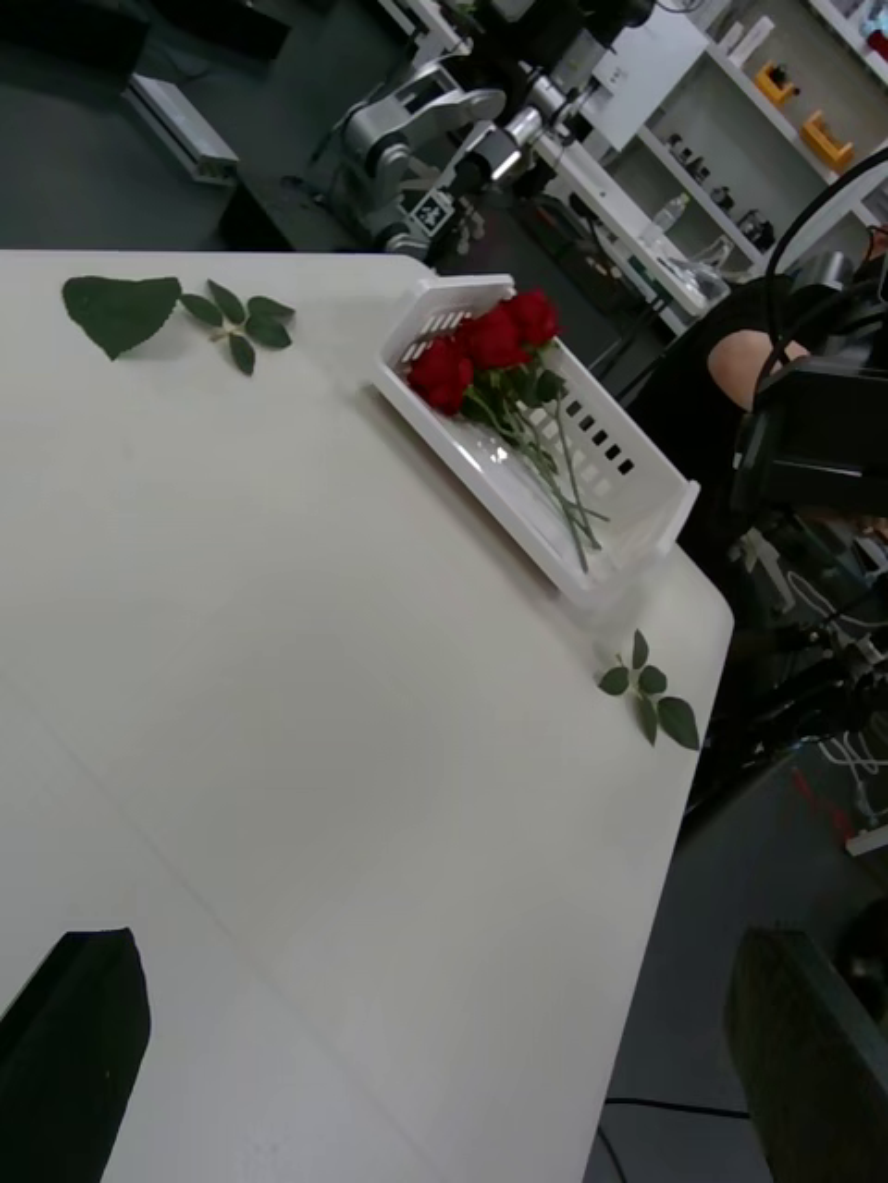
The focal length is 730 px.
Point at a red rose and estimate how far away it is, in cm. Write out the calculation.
Pixel: (443, 376)
Endpoints: (421, 353), (464, 392)
Span in pixels = √((464 - 421)² + (392 - 353)²) = 58 px
Actual span ≈ 6.0 cm
Distance from the camera = focal length × actual span / span in pixels = 730 × 6.0 / 58 = 75.5 cm
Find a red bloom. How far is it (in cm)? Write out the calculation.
Pixel: (494, 339)
Endpoints: (480, 316), (501, 367)
Span in pixels = √((501 - 480)² + (367 - 316)²) = 55 px
Actual span ≈ 5.9 cm
Distance from the camera = focal length × actual span / span in pixels = 730 × 5.9 / 55 = 78.3 cm
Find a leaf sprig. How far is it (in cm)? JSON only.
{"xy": [648, 688], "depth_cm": 76.4}
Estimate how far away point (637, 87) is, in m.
2.58
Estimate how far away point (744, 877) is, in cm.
204.8
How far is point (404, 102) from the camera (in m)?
1.96
